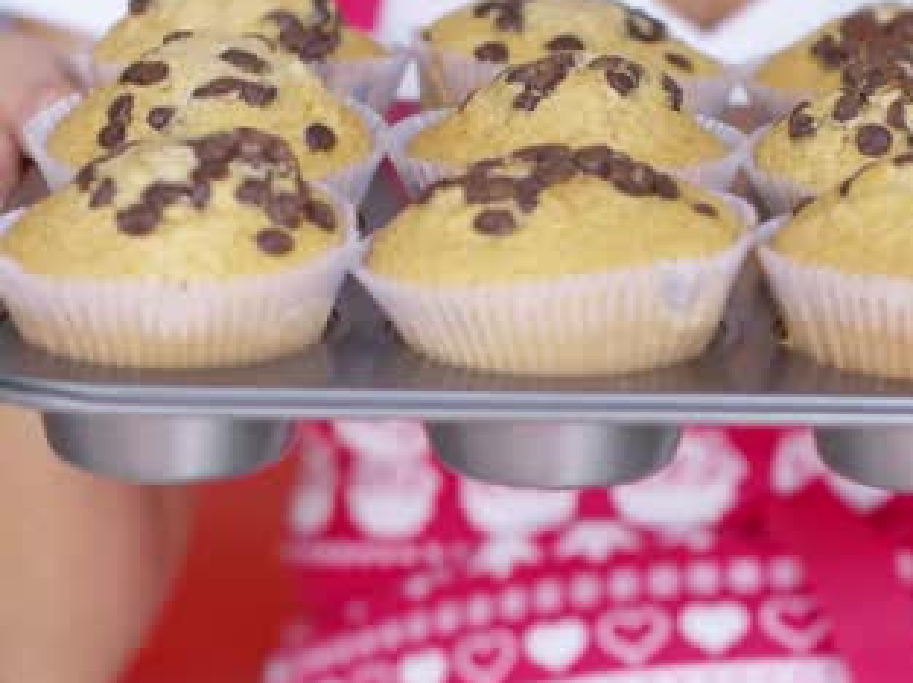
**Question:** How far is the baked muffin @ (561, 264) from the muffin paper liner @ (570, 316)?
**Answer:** 1.0 cm

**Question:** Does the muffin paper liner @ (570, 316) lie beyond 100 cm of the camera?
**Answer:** No

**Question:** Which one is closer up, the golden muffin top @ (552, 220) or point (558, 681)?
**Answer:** The golden muffin top @ (552, 220)

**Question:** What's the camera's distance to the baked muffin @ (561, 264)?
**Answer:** 76.1 cm

